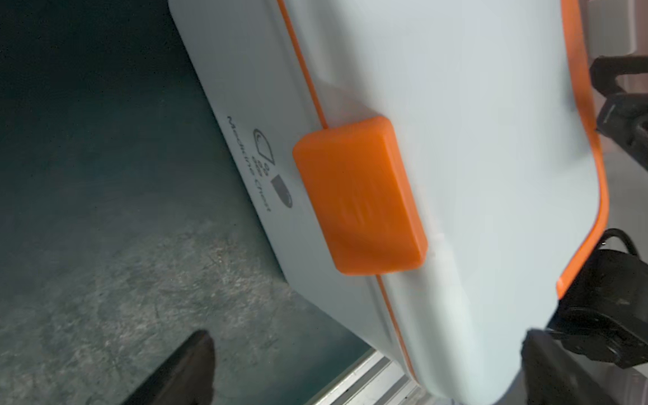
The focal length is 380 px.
Pick the nearer of point <580, 217> and the orange clasp near <359, 193>.
(1) the orange clasp near <359, 193>
(2) point <580, 217>
(1) the orange clasp near <359, 193>
Depth estimate for point <332, 197>, please.
(1) 16.5 inches
(2) 5.2 inches
(3) 9.2 inches
(2) 5.2 inches
What distance is point <529, 80> from the camera at?
(1) 5.8 inches
(2) 3.1 inches
(1) 5.8 inches
What is the direct line distance between point <507, 45> and the orange clasp near <359, 193>?
(1) 1.6 inches
(2) 0.7 inches
(3) 3.3 inches
(4) 0.4 inches
(3) 3.3 inches
